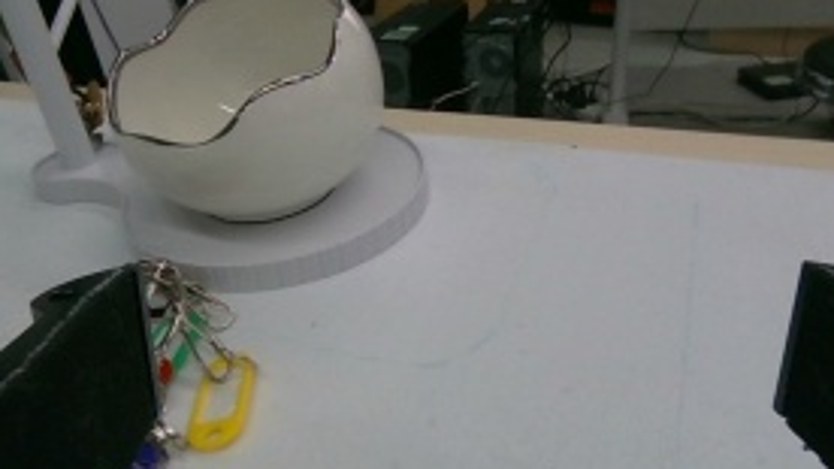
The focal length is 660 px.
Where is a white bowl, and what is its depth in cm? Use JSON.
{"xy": [225, 149], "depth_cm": 27.8}
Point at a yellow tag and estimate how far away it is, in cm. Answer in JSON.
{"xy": [210, 434], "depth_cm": 23.6}
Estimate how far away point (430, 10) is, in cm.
179.6
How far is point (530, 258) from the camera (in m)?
0.307
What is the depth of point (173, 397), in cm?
25.3
